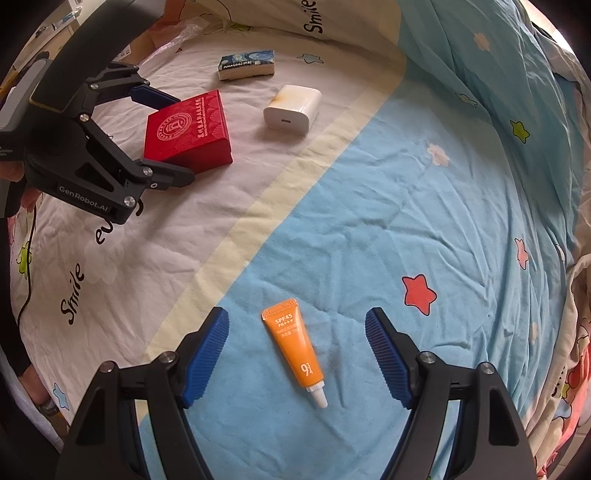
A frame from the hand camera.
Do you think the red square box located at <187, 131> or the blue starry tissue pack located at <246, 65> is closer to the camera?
I'd say the red square box.
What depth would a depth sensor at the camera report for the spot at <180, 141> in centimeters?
Approximately 14.0 cm.
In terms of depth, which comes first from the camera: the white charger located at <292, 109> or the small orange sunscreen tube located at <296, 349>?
The small orange sunscreen tube is the nearer one.
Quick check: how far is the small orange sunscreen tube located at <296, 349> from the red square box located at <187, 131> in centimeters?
About 17.5 cm, straight-line.
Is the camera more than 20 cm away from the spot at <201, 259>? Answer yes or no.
No
